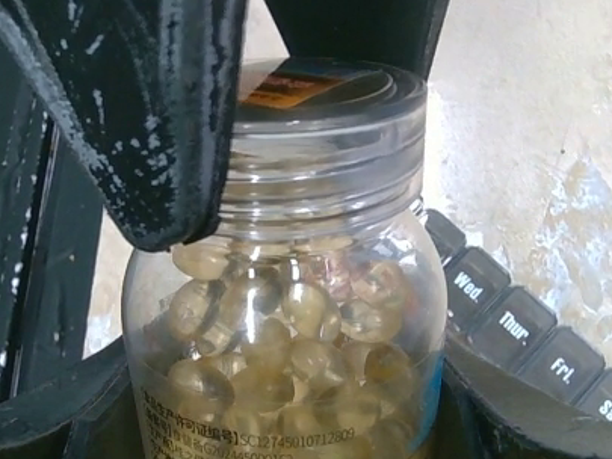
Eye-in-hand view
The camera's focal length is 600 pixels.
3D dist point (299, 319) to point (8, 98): 13 inches
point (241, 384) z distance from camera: 3 inches
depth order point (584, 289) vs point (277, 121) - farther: Point (584, 289)
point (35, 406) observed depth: 3 inches
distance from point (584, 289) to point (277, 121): 11 inches
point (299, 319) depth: 3 inches
